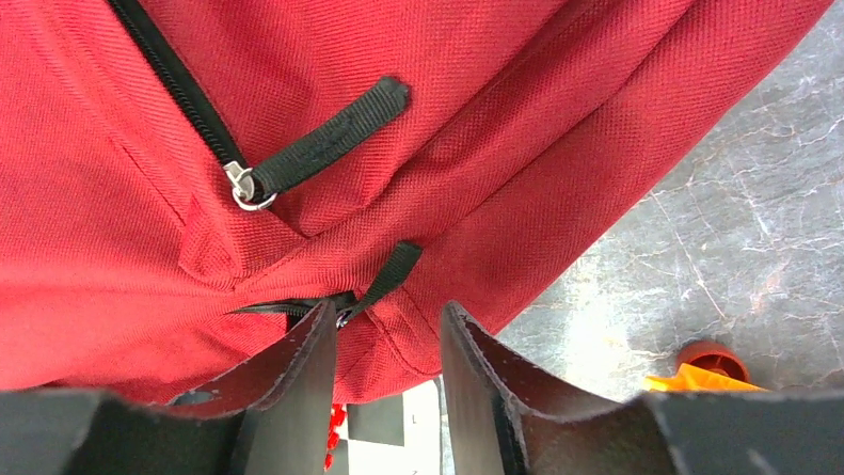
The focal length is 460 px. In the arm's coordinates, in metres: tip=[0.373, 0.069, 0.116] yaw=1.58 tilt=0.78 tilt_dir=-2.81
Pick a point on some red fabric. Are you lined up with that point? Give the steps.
Red fabric: at (104, 214)
Where the gripper would land if it went straight down: (407, 294)
Offset right in the picture ≈ -0.109 m
Offset up in the picture ≈ 0.030 m
Picture right, in the arm's axes = (cos(yaw), sin(yaw)) = (cos(1.58), sin(1.58)) = (-0.009, 1.000)
Picture up, in the arm's axes = (-sin(yaw), cos(yaw)) = (-1.000, -0.009)
Move = offset right * picture right + offset up * picture up = -0.109 * (-0.009, 1.000) + 0.030 * (-1.000, -0.009) = (-0.029, -0.109) m
Target = tip + move = (0.373, 0.069) + (-0.029, -0.109) = (0.344, -0.040) m
Length of the move = sqrt((-0.029)^2 + (-0.109)^2) = 0.113 m
Lined up (within 0.02 m)? 0.113 >= 0.02, so no
